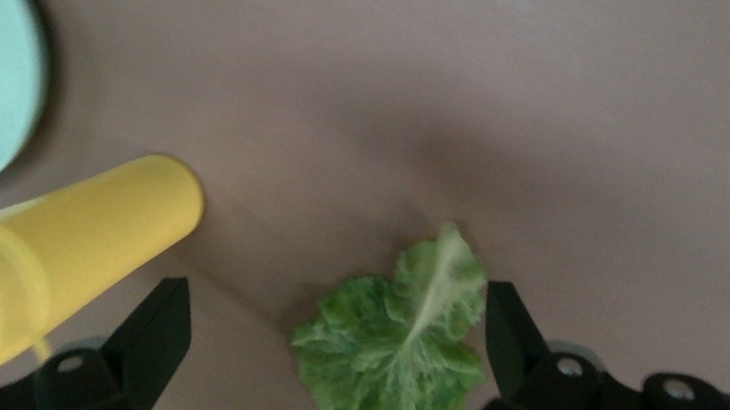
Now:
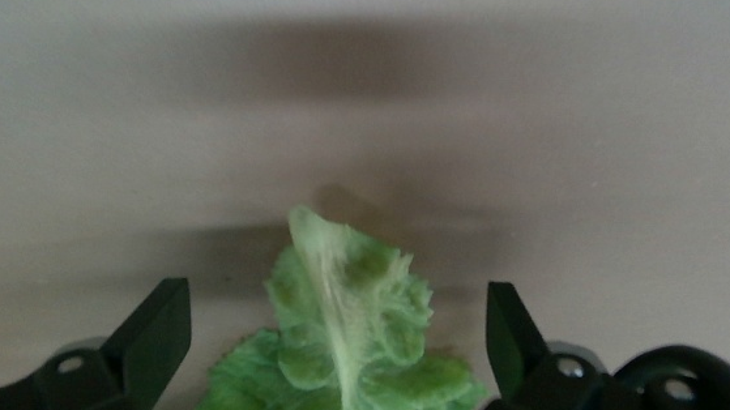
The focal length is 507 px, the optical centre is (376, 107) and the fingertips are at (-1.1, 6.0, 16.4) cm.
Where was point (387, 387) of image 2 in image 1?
[434, 343]
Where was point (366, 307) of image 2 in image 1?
[450, 293]
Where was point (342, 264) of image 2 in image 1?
[455, 264]
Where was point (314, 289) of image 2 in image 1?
[432, 269]
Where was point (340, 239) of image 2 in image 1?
[462, 250]
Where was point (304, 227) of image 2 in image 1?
[449, 235]
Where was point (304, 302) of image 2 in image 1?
[419, 273]
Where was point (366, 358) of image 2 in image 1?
[433, 321]
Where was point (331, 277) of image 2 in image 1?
[446, 267]
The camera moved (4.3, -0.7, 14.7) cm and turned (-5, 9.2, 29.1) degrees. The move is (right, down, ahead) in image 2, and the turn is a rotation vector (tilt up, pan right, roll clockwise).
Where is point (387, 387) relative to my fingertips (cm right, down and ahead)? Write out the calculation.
Same point in image 1: (434, 343)
Lens distortion: small
Corrected for the turn = (434, 343) rotated by (5, -9.2, -29.1) degrees = (446, 254)
Parallax in y = 254 − 387 = -133 px
Pixels from centre = 254 − 107 = 147 px
Depth = (focal length × move down − pixels from centre × move ahead) ÷ parallax = (507 × (-0.7) − 147 × 14.7) ÷ (-133) = (-354.9 − 2160.9) ÷ (-133) = -2515.8 ÷ (-133) = 18.9 cm
Right of the camera = (x − centre x) × depth ÷ focal length = (387 − 376) × 18.9 ÷ 507 = 0.4 cm
Down from the camera = (y − centre y) × depth ÷ focal length = (387 − 107) × 18.9 ÷ 507 = 10.4 cm
From the fingertips = (right, down, depth) − fingertips = (0.4, 10.4, 18.9) − (-1.1, 6.0, 16.4) = (1.5, 4.4, 2.5) cm
Is that point where the fingertips would close? no
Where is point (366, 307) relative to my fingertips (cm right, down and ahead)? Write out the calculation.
Same point in image 1: (450, 293)
Lens distortion: small
Corrected for the turn = (450, 293) rotated by (5, -9.2, -29.1) degrees = (437, 206)
Parallax in y = 206 − 307 = -101 px
Pixels from centre = 206 − 107 = 99 px
Depth = (focal length × move down − pixels from centre × move ahead) ÷ parallax = (507 × (-0.7) − 99 × 14.7) ÷ (-101) = (-354.9 − 1455.3) ÷ (-101) = -1810.2 ÷ (-101) = 17.9 cm
Right of the camera = (x − centre x) × depth ÷ focal length = (366 − 376) × 17.9 ÷ 507 = -0.4 cm
Down from the camera = (y − centre y) × depth ÷ focal length = (307 − 107) × 17.9 ÷ 507 = 7.1 cm
From the fingertips = (right, down, depth) − fingertips = (-0.4, 7.1, 17.9) − (-1.1, 6.0, 16.4) = (0.7, 1.1, 1.5) cm
Is that point where the fingertips would close? maybe
